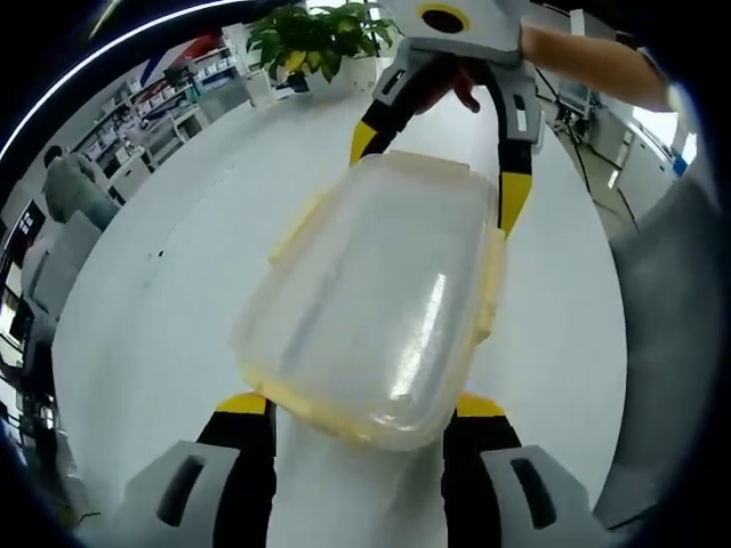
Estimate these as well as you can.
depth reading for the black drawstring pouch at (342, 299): Not in frame.
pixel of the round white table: (170, 287)
